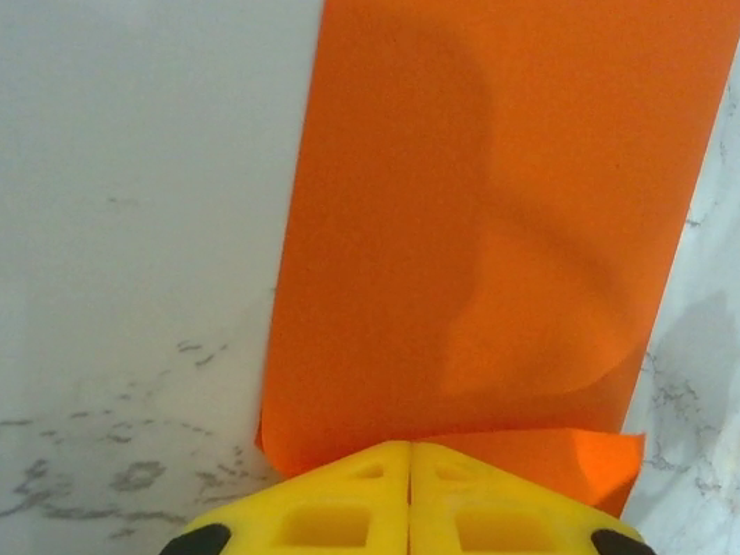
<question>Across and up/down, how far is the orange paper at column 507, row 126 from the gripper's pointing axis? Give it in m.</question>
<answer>0.016 metres right, 0.053 metres up</answer>
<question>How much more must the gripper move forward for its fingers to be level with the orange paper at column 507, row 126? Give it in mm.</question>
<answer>around 29 millimetres</answer>
